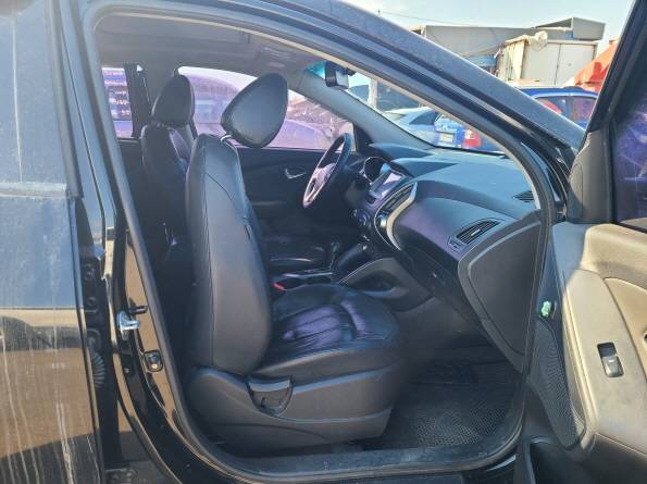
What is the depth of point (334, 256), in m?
1.974
